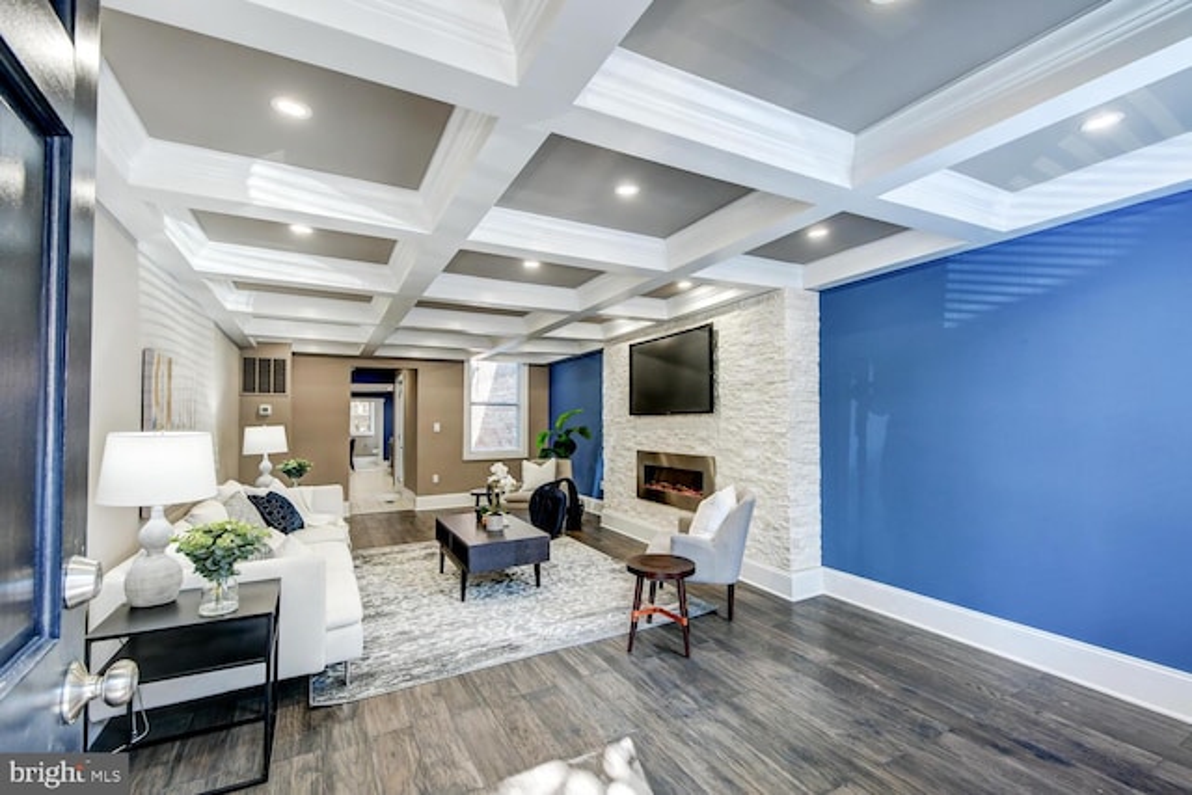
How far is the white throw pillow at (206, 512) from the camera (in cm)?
357.4
